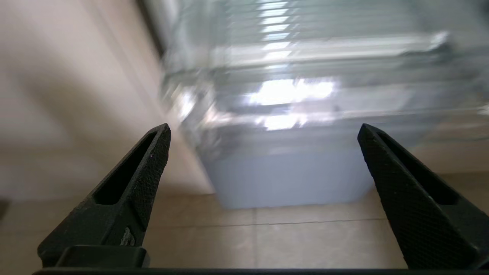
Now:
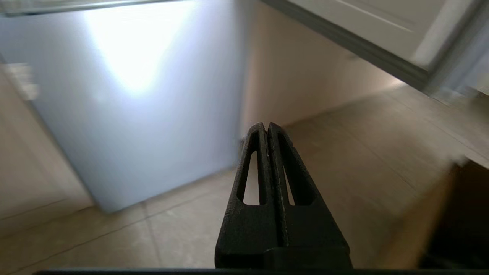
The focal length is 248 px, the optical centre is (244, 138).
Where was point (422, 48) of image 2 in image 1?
out of view
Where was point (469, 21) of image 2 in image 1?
out of view
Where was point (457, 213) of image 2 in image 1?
out of view
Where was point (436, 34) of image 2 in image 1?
out of view
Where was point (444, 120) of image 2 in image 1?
out of view
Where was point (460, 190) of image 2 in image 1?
out of view
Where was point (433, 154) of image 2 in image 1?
out of view
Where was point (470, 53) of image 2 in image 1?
out of view
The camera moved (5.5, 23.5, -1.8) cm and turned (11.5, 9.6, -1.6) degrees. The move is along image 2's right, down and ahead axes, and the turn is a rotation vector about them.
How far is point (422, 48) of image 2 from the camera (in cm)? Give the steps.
Same point in image 1: out of view, so can't triangulate
Depth ≈ 32.7 cm
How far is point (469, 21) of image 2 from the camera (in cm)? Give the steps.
Same point in image 1: out of view, so can't triangulate
Depth ≈ 28.3 cm
